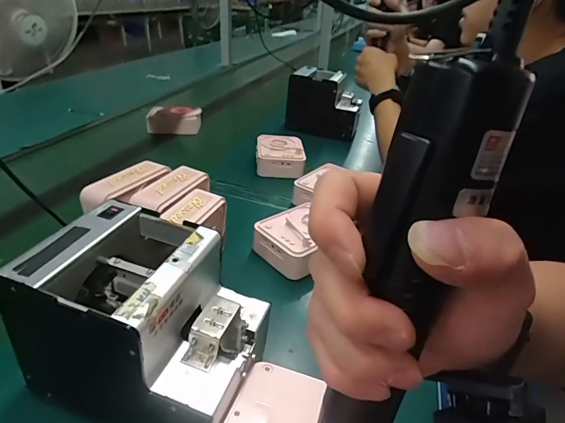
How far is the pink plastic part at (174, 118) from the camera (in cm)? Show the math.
Opposite edges: (145, 120), (201, 120)
Real size ≈ 14.3 cm
Size in the image = 201 − 145 = 56 px
Focal length ≈ 380 px
Depth = focal length × real size / size in the image = 380 × 14.3 / 56 = 97.0 cm
